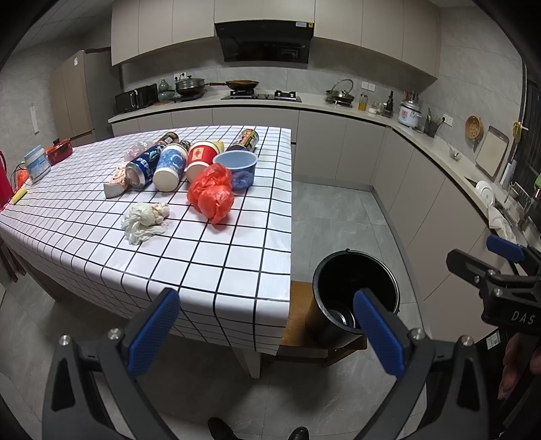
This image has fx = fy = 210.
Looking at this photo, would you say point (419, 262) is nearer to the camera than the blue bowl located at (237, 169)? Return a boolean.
False
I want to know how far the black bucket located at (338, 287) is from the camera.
Its depth is about 62.5 centimetres.
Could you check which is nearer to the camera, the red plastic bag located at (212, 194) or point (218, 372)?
The red plastic bag located at (212, 194).
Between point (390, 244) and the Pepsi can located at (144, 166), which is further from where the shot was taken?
Point (390, 244).
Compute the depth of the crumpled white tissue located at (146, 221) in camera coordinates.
I'd say 27.4 centimetres.
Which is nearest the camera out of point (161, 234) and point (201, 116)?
Point (161, 234) is the nearer one.
